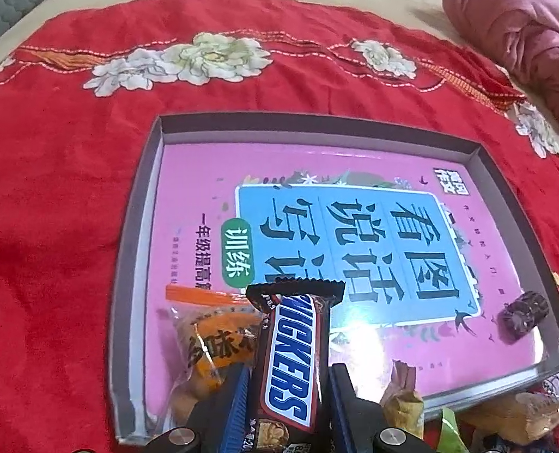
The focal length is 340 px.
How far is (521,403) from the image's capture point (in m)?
0.130

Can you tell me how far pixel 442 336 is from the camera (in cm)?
19.2

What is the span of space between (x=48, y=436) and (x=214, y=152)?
8.94 inches

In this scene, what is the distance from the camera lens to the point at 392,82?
37.2 centimetres

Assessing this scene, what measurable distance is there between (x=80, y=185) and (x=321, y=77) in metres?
0.263

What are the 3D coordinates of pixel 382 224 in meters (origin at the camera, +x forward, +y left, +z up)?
(0.240, -0.075, 0.003)

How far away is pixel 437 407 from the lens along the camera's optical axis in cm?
14.2

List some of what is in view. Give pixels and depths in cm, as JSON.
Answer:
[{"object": "chocolate bar", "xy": [293, 360], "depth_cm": 10.8}, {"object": "tray", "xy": [140, 261], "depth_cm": 18.8}, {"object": "orange snack bag", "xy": [211, 343], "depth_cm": 13.6}]

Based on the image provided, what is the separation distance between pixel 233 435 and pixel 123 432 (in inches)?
2.88

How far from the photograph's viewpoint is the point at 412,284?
0.697ft

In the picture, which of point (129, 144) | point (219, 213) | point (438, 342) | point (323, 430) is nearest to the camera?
point (323, 430)

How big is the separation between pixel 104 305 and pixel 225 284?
75 mm

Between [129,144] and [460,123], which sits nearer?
[129,144]

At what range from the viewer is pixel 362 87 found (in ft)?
1.135

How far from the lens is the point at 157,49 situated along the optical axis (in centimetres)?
35.2

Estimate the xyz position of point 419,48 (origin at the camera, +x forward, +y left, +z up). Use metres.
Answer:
(0.453, -0.215, 0.297)

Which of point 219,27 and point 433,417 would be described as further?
point 219,27

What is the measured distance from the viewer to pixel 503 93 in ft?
1.335
